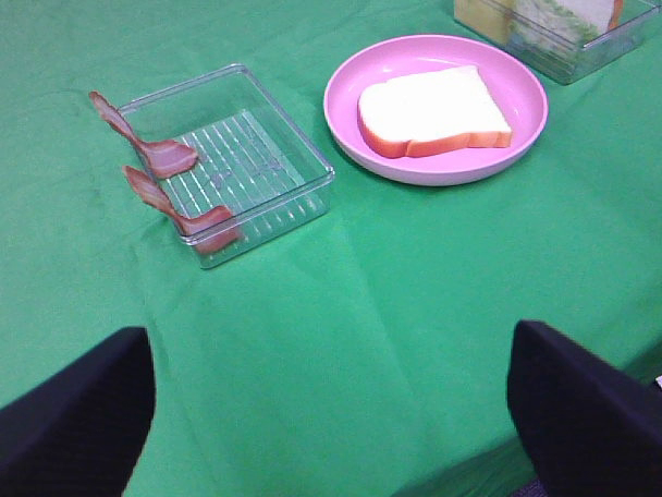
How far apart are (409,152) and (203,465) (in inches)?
12.10

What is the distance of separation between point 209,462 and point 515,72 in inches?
17.50

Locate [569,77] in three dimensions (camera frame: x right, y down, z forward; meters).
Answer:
(0.246, -0.175, 0.549)

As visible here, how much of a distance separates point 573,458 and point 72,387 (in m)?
0.086

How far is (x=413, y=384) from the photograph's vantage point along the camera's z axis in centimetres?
37.2

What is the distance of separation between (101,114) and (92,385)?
15.01 inches

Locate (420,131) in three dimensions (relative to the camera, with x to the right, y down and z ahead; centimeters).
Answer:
(8.2, -10.7, 48.7)

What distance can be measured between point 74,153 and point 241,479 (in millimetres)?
365

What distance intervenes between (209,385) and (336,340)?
0.308 ft

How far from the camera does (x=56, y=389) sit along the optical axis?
0.297 feet

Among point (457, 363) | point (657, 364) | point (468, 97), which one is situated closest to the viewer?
point (457, 363)

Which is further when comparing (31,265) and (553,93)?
(553,93)

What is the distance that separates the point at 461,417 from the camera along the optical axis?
35.8cm

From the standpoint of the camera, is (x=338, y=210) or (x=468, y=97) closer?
(x=338, y=210)

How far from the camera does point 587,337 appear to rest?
0.390 metres

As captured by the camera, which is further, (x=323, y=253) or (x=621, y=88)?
(x=621, y=88)

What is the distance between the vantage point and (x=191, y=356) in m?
0.392

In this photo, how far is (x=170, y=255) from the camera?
1.474 ft

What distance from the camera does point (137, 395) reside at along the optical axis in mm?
112

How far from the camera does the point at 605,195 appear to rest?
1.520 ft

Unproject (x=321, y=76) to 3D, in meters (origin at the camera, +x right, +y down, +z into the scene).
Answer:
(-0.010, -0.191, 0.589)

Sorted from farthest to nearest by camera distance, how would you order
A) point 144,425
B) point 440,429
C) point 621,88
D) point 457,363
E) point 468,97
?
1. point 621,88
2. point 468,97
3. point 457,363
4. point 440,429
5. point 144,425

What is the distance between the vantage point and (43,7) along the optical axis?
72.1 centimetres
